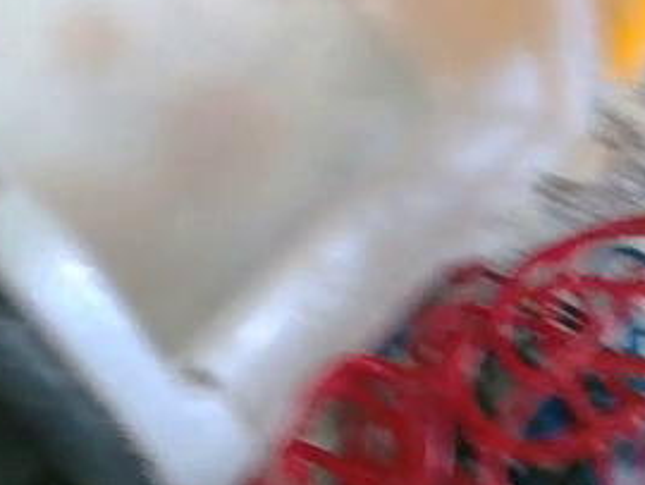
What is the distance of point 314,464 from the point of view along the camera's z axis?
18.5cm

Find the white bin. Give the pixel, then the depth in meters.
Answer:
(123, 39), 0.214 meters

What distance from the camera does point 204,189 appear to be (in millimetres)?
210

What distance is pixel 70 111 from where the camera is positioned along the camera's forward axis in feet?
0.678

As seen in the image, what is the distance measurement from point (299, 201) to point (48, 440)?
0.316 feet

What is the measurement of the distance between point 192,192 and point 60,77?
0.041 meters

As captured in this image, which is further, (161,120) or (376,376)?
(161,120)

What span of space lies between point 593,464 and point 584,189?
65mm

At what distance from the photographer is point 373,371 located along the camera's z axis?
0.178m

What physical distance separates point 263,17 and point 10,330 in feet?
0.414

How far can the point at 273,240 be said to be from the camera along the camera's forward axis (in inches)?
8.30

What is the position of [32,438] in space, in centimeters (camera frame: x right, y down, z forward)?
(-4.1, 2.8, 13.2)

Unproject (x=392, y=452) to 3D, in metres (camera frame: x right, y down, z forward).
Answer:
(0.013, 0.040, 0.186)

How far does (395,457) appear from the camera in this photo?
7.25 inches

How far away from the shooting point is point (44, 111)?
0.205 meters

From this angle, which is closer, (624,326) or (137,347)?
(137,347)

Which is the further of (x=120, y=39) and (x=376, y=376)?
(x=120, y=39)

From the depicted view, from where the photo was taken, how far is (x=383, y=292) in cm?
18.5
